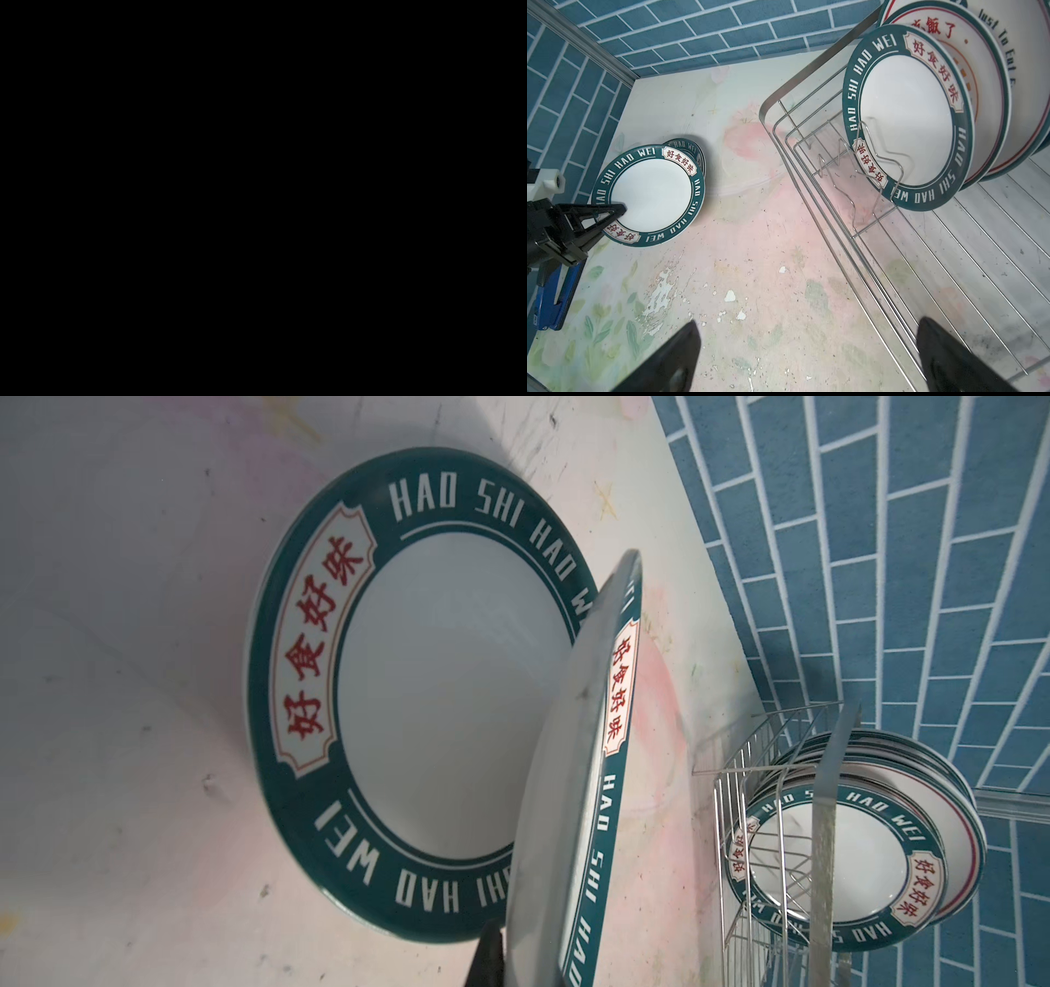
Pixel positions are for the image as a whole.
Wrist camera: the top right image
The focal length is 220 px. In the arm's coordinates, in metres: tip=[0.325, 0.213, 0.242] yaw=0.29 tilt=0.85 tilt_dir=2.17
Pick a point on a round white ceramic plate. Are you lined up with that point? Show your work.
Round white ceramic plate: pixel (652, 190)
Going straight down, the gripper lands at: (859, 300)
Offset right in the image ≈ -0.350 m
Offset up in the image ≈ 0.176 m
Image right, in the arm's axes = (cos(yaw), sin(yaw)) = (cos(0.29), sin(0.29)) = (0.958, 0.286)
Image up, in the arm's axes = (-sin(yaw), cos(yaw)) = (-0.286, 0.958)
Move = offset right * image right + offset up * image up = -0.350 * (0.958, 0.286) + 0.176 * (-0.286, 0.958) = (-0.386, 0.069) m
New position = tip + move = (0.325, 0.213) + (-0.386, 0.069) = (-0.061, 0.282) m
Distance to move = sqrt((-0.386)^2 + 0.069^2) = 0.392 m
Lined up (within 0.02 m)? 0.392 >= 0.02, so no
